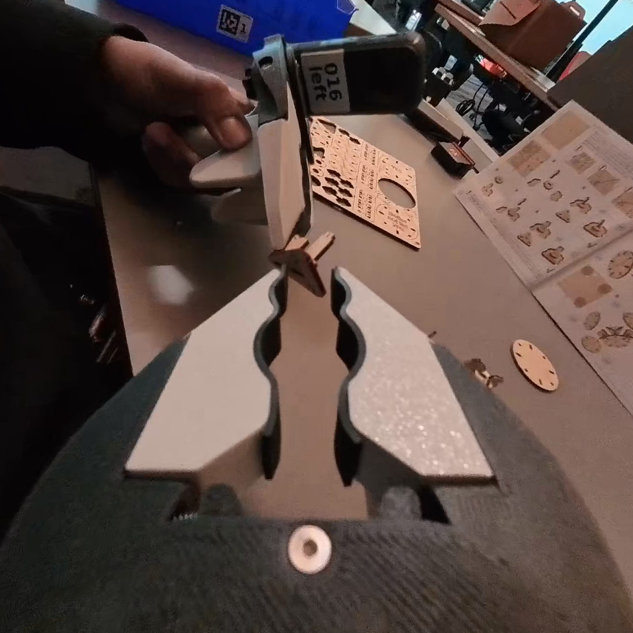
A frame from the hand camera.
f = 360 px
* **distance to the surface at (615,519) minus distance to the surface at (320,475):** 8.2 cm
* **distance to the surface at (584,264) minus distance to the surface at (165,163):** 19.2 cm
* **range to the surface at (617,479):** 30.6 cm
